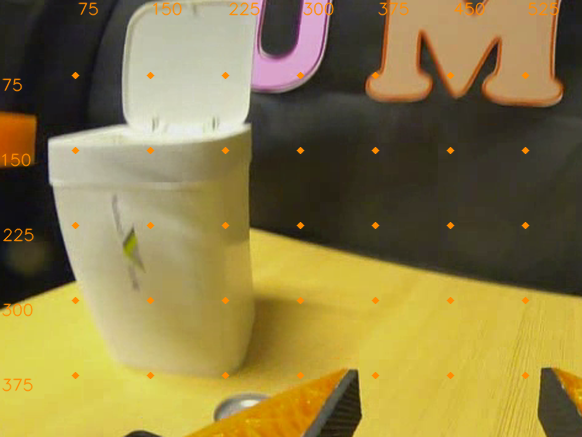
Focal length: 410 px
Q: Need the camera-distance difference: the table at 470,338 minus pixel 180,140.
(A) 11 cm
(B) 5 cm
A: (A)
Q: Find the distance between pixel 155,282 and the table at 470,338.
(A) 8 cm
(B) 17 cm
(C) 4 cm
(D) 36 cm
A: (D)
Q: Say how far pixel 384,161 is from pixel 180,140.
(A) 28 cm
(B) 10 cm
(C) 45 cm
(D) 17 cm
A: (C)
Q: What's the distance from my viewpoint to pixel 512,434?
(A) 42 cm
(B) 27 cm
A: (B)
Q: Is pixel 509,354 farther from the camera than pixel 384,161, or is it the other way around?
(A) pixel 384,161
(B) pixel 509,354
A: (A)
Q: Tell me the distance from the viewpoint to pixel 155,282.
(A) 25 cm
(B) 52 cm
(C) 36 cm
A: (C)
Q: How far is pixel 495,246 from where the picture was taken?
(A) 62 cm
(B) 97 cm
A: (A)
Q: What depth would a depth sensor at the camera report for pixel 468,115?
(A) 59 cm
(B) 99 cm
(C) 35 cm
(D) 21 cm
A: (A)
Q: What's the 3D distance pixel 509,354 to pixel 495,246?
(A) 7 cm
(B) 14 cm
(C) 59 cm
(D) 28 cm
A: (D)
